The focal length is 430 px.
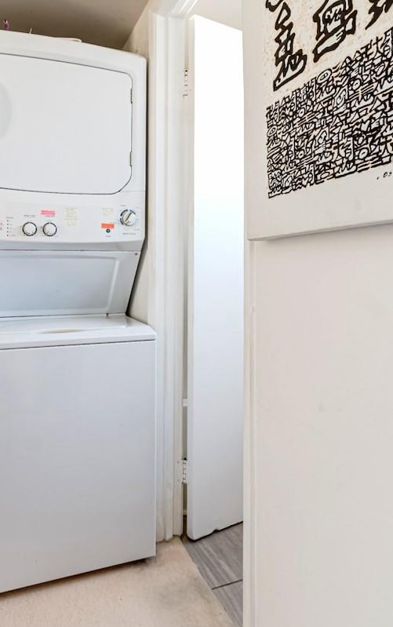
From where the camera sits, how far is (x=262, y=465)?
3.46 feet

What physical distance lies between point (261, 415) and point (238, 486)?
3.80ft

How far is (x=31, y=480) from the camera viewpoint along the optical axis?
1.59m

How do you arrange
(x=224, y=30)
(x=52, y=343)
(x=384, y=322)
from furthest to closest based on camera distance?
(x=224, y=30)
(x=52, y=343)
(x=384, y=322)

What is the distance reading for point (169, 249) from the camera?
1891 millimetres

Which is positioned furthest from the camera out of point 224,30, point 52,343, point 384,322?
point 224,30

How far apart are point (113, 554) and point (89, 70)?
1.98m

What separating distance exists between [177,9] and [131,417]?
1682 millimetres

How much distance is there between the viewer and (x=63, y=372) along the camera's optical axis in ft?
5.26

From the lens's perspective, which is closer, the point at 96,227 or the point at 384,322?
the point at 384,322

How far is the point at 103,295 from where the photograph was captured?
2.05 meters

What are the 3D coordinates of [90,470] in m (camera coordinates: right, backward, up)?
(-0.41, -1.67, -0.60)

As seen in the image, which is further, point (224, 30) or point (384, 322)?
point (224, 30)

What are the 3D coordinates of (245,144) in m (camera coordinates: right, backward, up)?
(0.12, -1.02, 0.41)

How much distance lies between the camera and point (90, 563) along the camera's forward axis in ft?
5.55

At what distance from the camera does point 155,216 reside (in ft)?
6.12

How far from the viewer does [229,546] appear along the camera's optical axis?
193 cm

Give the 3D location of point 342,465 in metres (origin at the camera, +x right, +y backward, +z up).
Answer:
(0.26, -0.80, -0.27)

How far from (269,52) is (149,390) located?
50.1 inches

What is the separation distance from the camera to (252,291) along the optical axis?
1.07 m

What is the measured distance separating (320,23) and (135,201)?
123 cm

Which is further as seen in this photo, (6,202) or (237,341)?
(237,341)

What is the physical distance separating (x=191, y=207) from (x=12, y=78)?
2.88 ft
